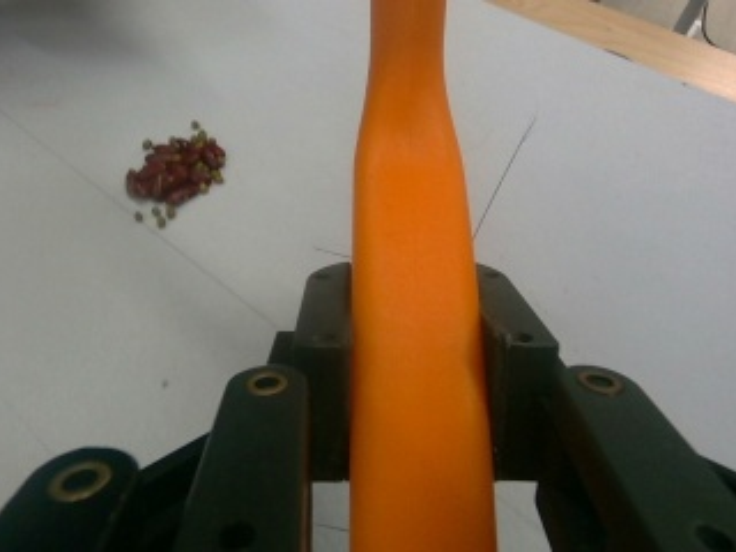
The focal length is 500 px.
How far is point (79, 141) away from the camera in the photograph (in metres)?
0.28

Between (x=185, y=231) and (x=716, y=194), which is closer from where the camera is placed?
(x=185, y=231)

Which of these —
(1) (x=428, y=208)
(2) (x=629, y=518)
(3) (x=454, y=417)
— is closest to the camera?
(2) (x=629, y=518)

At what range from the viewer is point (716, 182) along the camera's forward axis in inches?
10.98

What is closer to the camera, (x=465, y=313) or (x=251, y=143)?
(x=465, y=313)

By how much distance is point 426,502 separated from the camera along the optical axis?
0.07m

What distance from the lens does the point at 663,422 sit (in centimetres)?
6.3

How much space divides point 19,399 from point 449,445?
0.19 m

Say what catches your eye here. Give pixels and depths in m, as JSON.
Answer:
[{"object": "brush", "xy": [415, 304], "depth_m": 0.088}]

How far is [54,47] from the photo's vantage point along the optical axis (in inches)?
12.63

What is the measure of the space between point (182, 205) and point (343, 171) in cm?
8.6

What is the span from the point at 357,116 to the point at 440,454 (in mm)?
254

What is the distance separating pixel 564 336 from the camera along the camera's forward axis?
0.724ft

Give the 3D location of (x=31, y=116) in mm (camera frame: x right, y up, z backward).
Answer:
(-195, 93, -284)

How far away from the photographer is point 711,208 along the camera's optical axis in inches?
10.54

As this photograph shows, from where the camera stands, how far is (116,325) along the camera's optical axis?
213 millimetres

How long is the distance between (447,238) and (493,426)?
3.5cm

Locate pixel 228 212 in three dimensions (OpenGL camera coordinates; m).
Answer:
(-0.070, 0.032, -0.251)
